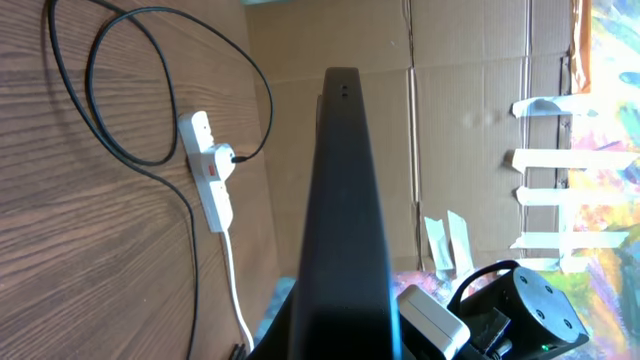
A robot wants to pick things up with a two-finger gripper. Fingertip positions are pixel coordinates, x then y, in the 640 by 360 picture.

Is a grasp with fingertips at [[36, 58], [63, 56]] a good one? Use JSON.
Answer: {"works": true}

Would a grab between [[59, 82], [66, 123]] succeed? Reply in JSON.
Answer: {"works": false, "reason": "too_narrow"}

